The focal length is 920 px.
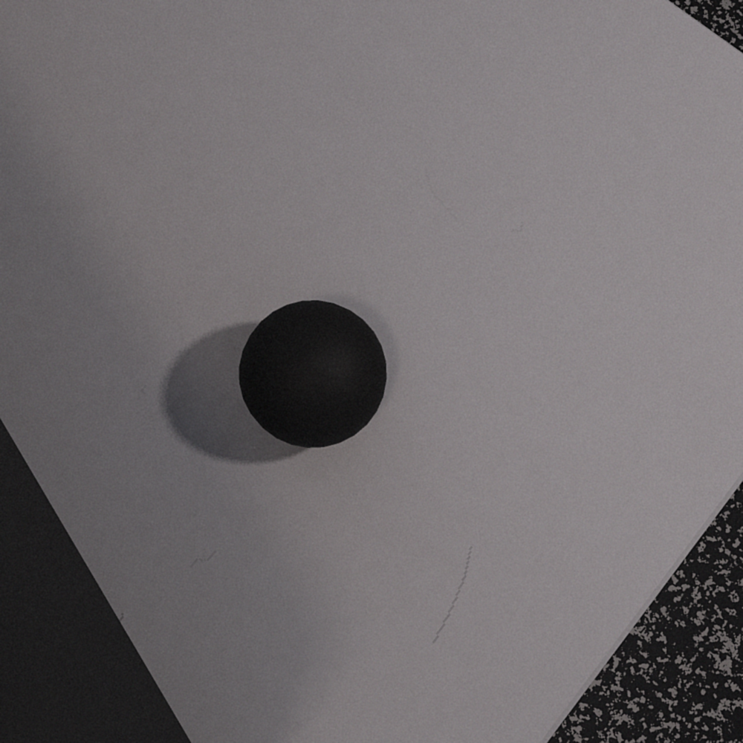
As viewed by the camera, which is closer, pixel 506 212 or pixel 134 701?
pixel 134 701

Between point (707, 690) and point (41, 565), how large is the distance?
81.9 cm

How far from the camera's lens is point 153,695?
0.243 metres

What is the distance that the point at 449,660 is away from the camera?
9.99 inches

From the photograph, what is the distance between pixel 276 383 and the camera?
231mm

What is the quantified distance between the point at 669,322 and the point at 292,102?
0.133m

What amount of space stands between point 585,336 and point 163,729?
15.8cm

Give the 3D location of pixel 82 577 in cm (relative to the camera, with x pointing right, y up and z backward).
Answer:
(-7.8, -5.5, -24.8)

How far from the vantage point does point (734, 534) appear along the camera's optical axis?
0.916 meters

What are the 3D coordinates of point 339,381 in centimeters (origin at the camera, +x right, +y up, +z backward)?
(-0.8, -0.3, -23.0)

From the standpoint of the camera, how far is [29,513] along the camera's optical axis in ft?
0.783

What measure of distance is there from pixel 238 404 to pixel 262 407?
34 mm

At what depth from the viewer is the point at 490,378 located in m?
0.269

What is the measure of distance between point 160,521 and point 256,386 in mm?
56

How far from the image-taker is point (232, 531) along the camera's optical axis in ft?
0.854

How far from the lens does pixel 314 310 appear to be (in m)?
0.237

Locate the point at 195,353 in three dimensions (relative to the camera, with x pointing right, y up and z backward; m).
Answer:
(-0.052, 0.005, -0.270)

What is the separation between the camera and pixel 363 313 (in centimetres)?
27.3

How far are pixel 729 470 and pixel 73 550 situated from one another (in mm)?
187

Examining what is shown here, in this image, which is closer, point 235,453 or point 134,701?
point 134,701
